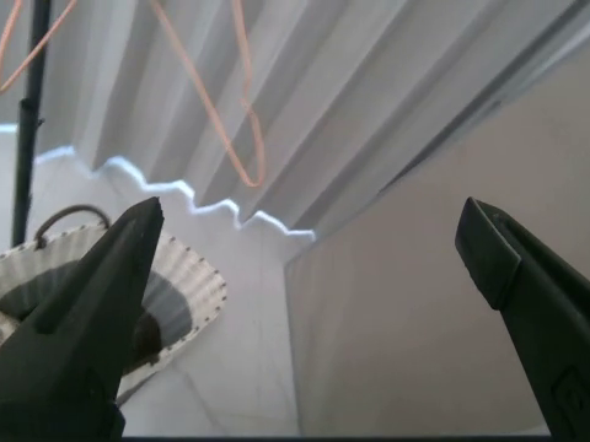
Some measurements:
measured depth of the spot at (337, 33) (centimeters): 108.9
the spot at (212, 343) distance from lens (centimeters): 128.5
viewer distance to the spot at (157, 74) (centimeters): 117.1
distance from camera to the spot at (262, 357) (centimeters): 135.8
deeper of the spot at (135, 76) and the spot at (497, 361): spot at (135, 76)
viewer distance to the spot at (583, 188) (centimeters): 83.4
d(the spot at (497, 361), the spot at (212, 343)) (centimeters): 83.1
